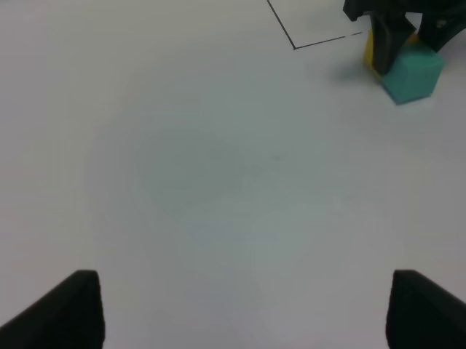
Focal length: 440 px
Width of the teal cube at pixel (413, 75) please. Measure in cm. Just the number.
4.0
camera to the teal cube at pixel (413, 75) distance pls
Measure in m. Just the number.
0.355
